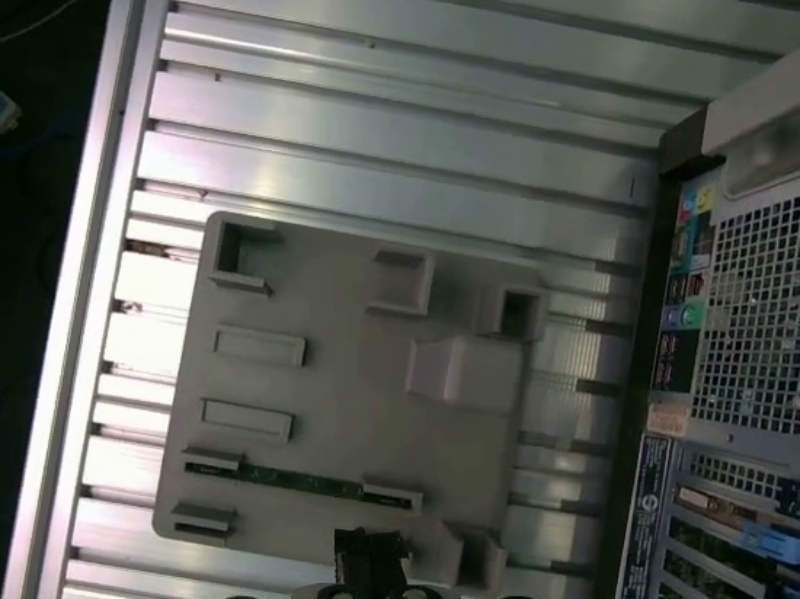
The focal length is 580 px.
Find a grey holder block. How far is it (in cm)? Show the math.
Pixel: (461, 371)
Edge pixels: (459, 406), (469, 335)
Apparent size = √((469 - 459)² + (406 - 335)²) = 72 px
Physical size ≈ 2.8 cm
Distance = focal length · physical size / apparent size = 580 · 2.8 / 72 = 22.6 cm
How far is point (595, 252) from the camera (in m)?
0.37
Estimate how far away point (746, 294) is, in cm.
28.9
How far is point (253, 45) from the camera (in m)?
0.37
